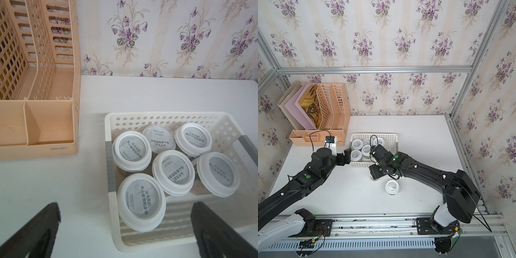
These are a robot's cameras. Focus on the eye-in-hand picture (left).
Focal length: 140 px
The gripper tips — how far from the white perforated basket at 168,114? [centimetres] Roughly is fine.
approximately 25 centimeters

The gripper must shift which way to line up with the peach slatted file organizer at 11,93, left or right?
left

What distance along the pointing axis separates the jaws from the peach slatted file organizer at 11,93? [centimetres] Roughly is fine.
approximately 30 centimeters

